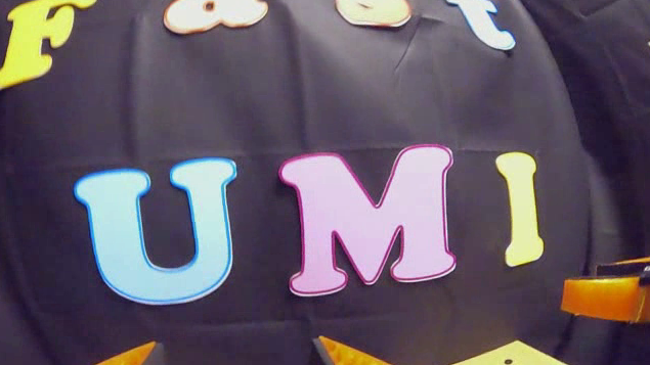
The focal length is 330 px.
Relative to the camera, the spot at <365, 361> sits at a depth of 11.4 centimeters.
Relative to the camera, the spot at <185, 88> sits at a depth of 57.3 centimeters.
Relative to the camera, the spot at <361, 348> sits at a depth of 62.5 centimeters.
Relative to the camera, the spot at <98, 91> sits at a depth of 51.9 centimeters.
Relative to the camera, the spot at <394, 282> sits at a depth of 63.8 centimeters.
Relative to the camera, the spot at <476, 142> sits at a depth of 70.2 centimeters.
